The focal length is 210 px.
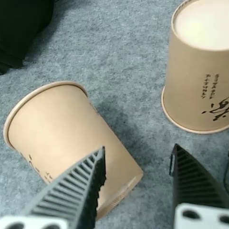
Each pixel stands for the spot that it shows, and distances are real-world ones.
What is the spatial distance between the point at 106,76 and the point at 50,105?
0.104 metres

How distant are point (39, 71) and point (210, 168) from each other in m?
0.231

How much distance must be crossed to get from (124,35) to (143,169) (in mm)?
172

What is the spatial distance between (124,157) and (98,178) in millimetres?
54

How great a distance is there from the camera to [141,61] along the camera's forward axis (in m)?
0.253

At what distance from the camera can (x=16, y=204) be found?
0.690ft

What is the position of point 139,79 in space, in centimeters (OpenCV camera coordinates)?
(2.9, -3.9, 24.2)

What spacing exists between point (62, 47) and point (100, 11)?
7.7 centimetres

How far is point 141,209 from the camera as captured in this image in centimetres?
18.0

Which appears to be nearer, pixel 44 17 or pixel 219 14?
pixel 219 14

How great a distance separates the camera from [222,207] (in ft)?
0.247

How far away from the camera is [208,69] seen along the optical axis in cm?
14.2

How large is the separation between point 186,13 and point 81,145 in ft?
0.382

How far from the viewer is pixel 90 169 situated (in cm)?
10.9

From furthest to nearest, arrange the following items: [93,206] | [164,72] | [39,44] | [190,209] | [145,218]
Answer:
[39,44] > [164,72] > [145,218] > [93,206] > [190,209]

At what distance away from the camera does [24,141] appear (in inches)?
6.42

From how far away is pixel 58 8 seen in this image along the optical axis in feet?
1.107

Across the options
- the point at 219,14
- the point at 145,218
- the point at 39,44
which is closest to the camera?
the point at 219,14

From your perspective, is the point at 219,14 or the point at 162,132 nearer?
the point at 219,14

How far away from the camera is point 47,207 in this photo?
87 mm

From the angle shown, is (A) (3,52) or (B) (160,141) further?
(A) (3,52)

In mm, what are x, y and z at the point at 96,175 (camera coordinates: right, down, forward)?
(-9, 30, 106)

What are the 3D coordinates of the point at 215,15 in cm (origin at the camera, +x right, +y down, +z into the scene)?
(6.6, -6.5, 13.9)
